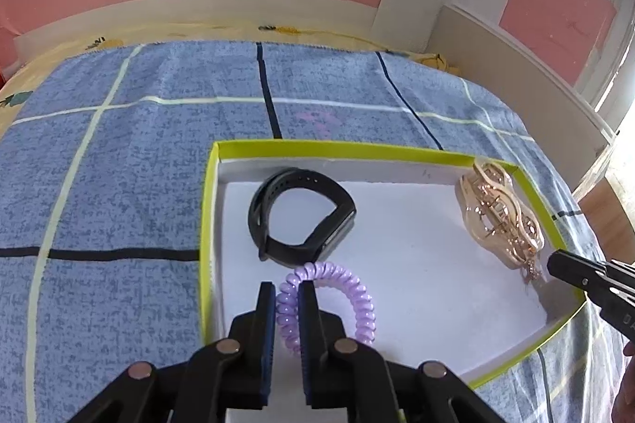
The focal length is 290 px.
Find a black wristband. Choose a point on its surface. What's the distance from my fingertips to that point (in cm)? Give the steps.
Where the fingertips would meet: pixel (284, 290), depth: about 13.1 cm
Black wristband: pixel (336, 222), depth: about 15.0 cm
Ahead = object depth - fingertip depth = 15.0 - 13.1 = 1.9 cm
Right of the fingertips: about 2.7 cm
Down from the fingertips: about -3.1 cm
Total distance = sqrt(ahead^2 + right^2 + down^2) = sqrt(1.9^2 + 2.7^2 + (-3.1)^2) = 4.5 cm
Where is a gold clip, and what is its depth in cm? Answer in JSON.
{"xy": [500, 222], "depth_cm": 16.5}
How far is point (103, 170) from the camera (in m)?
0.17
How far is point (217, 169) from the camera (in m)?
0.16
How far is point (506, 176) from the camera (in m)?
0.18
